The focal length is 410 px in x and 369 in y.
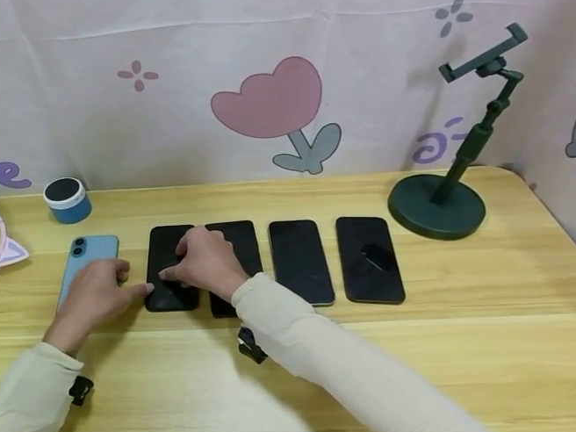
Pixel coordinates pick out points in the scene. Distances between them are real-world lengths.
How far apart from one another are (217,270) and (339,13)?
35.8 cm

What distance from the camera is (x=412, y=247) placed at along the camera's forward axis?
61.8 centimetres

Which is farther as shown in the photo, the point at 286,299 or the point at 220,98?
the point at 220,98

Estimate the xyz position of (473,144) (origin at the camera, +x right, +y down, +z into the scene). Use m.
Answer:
(0.218, -0.097, 0.554)

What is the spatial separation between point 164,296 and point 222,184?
0.24 m

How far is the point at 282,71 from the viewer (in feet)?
1.74

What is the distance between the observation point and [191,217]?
1.980 feet

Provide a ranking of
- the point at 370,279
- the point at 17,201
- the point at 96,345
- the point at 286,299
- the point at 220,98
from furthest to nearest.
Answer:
the point at 370,279 → the point at 17,201 → the point at 220,98 → the point at 96,345 → the point at 286,299

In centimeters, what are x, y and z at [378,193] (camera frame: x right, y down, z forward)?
(13.6, -4.0, 68.5)

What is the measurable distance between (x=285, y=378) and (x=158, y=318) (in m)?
0.17

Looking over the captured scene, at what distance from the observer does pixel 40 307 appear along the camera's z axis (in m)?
0.49

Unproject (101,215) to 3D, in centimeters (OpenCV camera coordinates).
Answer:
(-29.2, 0.0, 60.1)

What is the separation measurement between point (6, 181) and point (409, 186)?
25.28 inches

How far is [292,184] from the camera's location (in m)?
0.68

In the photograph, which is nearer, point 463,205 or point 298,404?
point 298,404

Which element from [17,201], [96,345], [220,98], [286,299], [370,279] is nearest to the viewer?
[286,299]

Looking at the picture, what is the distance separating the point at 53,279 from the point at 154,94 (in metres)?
0.32

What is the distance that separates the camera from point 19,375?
1.079 feet

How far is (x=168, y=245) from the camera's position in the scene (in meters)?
0.57

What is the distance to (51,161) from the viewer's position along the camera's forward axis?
570 millimetres

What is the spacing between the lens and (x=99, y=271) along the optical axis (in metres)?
0.44

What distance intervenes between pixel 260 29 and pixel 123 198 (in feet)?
1.16

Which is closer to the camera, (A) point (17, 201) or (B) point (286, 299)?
(B) point (286, 299)
